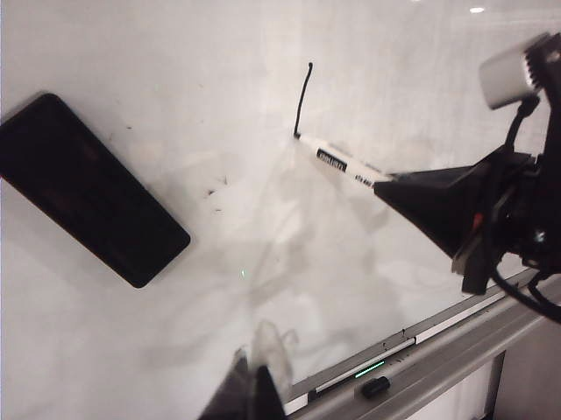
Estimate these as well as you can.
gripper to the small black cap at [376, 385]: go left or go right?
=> right
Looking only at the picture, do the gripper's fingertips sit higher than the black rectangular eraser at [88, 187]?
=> no
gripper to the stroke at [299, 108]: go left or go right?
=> right
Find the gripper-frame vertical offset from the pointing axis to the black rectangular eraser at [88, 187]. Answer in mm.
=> 20 millimetres down
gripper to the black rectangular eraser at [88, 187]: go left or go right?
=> left
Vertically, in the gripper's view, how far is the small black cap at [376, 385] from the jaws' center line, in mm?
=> 326 millimetres down
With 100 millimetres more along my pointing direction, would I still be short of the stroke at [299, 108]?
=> yes
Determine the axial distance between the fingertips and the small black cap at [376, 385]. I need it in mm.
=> ~246 millimetres
